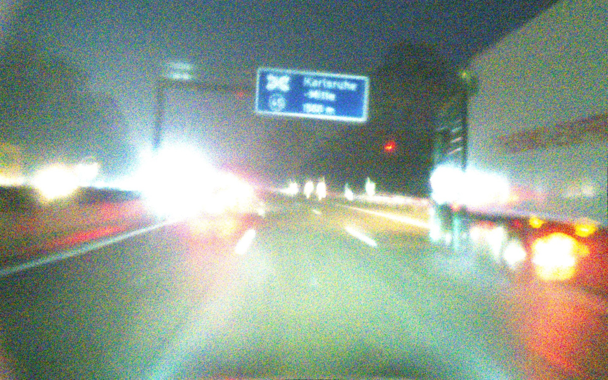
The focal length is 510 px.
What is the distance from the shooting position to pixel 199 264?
10.0 metres

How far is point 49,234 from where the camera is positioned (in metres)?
13.5

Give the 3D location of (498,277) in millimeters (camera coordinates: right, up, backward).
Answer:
(3060, -1399, -8245)

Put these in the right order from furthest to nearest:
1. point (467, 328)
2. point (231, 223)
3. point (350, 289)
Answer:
point (231, 223) → point (350, 289) → point (467, 328)

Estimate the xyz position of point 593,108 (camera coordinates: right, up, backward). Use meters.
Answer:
(3.54, 0.93, -6.35)

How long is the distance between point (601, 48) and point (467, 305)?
11.4 ft

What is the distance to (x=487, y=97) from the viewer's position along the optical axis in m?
10.3

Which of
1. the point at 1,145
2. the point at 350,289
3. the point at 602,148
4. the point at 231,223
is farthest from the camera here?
the point at 1,145

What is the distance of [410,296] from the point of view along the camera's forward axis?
290 inches

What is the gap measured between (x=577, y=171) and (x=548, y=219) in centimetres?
95

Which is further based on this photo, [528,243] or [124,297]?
[528,243]

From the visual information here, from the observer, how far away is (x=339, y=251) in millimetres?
12663

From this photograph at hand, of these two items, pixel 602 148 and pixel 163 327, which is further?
pixel 602 148

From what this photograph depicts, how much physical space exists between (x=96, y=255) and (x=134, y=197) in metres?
12.9

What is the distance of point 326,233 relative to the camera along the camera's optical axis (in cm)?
1804

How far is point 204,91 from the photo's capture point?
29.8 m

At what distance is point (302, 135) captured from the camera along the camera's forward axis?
98.8 ft

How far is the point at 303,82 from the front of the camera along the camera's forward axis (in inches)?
1177

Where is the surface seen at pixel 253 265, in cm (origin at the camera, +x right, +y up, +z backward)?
(-110, -150, -1025)

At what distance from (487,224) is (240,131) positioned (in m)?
21.5

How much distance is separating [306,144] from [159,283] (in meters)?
22.4

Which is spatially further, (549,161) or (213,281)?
(213,281)

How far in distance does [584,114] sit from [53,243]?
41.2 feet
